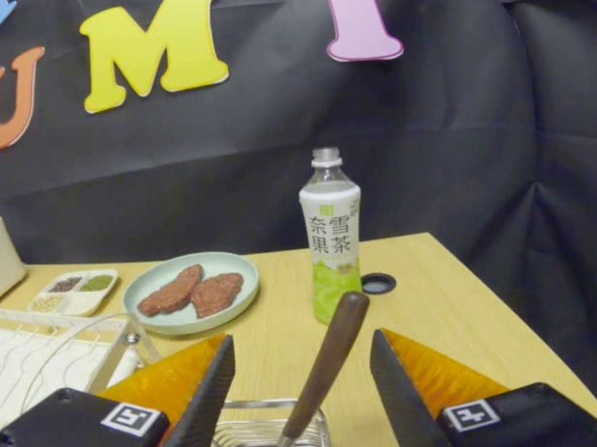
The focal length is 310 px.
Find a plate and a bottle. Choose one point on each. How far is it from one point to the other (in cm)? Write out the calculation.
Plate: at (192, 322), depth ≈ 32.8 cm
Bottle: at (332, 237), depth ≈ 28.5 cm
Offset in the image plane ≈ 19.7 cm
Depth offset = 32.8 - 28.5 = 4.3 cm
Straight-line distance = √(offset in the image plane² + depth offset²) = √(19.7² + 4.3²) = 20.2 cm
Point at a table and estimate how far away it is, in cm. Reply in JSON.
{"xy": [448, 314], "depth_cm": 34.1}
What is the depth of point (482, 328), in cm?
29.7
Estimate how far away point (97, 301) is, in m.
0.408
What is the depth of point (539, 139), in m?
0.543
